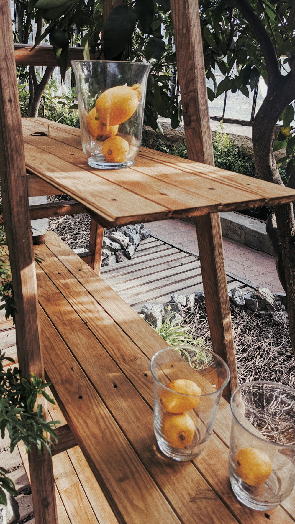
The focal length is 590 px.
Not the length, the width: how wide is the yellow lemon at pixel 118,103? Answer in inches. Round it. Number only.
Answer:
3
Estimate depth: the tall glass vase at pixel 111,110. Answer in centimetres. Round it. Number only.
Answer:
126
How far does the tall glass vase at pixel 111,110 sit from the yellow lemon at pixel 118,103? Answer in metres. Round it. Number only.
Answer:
0.02
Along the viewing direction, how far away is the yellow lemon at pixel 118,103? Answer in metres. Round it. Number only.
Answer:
1.25
